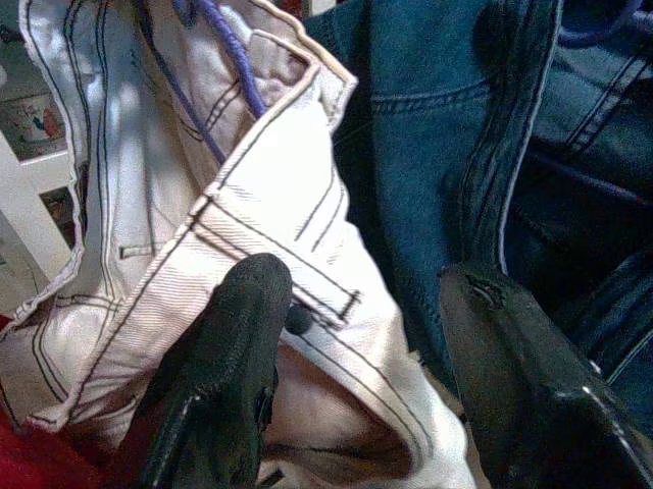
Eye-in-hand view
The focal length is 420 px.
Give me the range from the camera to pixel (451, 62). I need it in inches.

In camera coordinates, pixel (451, 62) has a depth of 7.6 inches.

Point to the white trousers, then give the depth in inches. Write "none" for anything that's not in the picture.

(245, 204), 4.6 inches

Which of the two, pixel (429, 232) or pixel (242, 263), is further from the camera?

In this photo, of pixel (429, 232) and pixel (242, 263), the more distant one is pixel (429, 232).

